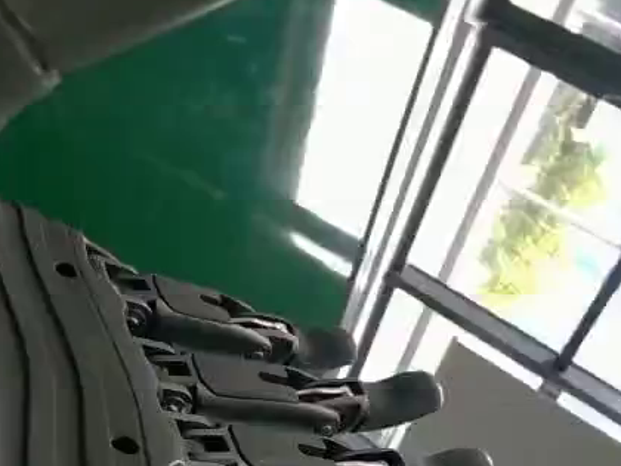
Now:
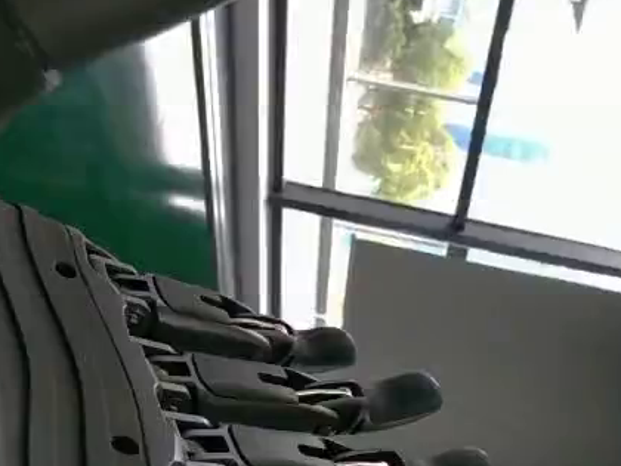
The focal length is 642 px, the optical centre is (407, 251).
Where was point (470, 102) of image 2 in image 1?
[612, 246]
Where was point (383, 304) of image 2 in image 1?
[458, 413]
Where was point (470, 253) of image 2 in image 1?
[562, 397]
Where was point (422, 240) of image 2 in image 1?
[518, 367]
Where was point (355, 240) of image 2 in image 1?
[454, 343]
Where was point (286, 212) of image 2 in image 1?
[397, 292]
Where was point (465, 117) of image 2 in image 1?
[601, 257]
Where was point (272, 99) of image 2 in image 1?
[423, 184]
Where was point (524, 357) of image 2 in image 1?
out of view
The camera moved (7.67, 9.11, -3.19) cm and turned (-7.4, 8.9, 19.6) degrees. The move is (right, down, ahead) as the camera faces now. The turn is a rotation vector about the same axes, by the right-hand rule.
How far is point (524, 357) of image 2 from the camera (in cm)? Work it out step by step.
Match in image 1: out of view, so can't triangulate
Depth by eye ≈ 388.9 cm
